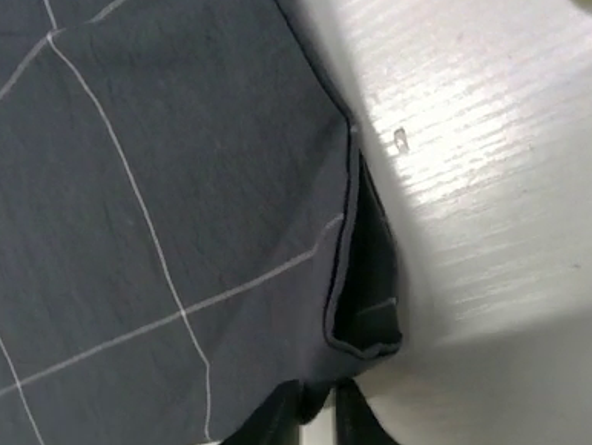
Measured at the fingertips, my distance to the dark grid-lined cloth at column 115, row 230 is 9 cm.
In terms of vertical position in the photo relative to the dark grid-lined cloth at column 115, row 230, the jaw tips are further down.
